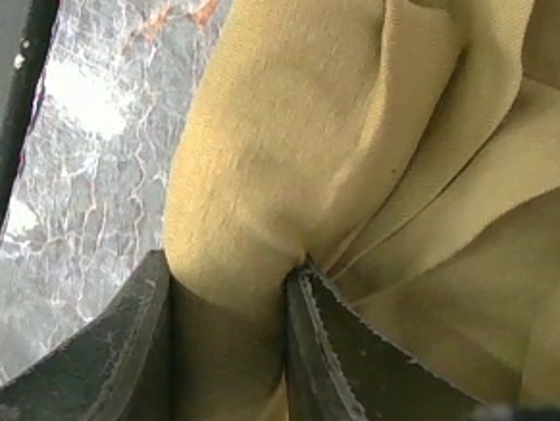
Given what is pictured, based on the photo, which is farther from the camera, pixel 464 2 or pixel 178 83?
pixel 178 83

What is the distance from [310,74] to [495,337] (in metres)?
0.057

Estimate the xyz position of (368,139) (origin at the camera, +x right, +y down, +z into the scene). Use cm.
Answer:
(1.4, -1.1, 12.1)

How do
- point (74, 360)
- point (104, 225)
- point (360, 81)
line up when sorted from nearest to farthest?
1. point (74, 360)
2. point (360, 81)
3. point (104, 225)

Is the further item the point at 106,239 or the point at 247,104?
the point at 106,239

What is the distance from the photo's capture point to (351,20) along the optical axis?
118mm

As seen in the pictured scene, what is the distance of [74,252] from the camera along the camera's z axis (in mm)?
197

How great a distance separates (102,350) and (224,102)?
0.047 meters

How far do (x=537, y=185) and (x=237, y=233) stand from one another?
4.8 centimetres

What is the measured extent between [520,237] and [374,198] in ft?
0.081

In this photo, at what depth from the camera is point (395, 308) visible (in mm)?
138

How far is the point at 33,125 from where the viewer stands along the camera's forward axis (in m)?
0.193

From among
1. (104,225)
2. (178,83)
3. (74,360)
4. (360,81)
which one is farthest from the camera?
(104,225)

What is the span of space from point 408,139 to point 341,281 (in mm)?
31

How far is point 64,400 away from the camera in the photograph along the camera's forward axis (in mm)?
81

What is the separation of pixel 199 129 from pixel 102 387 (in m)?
0.056

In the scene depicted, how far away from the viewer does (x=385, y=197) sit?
13.1 cm

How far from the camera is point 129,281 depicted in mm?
132

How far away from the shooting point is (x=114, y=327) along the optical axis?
106 millimetres

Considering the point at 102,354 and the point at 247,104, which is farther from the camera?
the point at 247,104

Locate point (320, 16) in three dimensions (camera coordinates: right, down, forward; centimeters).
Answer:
(0.6, -3.1, 11.8)

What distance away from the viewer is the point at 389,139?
122 millimetres

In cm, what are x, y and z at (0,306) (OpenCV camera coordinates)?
(-8.3, 2.9, 22.1)
